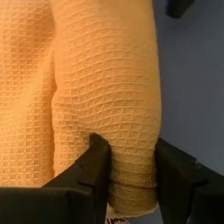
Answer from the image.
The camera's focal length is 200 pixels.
Must the jaws be moved left so they line up with the towel near [103, 88]?
(A) No
(B) Yes
-> B
In the wrist camera's image, what's the vertical gap between the towel near [103, 88] and the gripper's pointing direction?
(A) down by 3.6 cm
(B) up by 3.6 cm
-> B
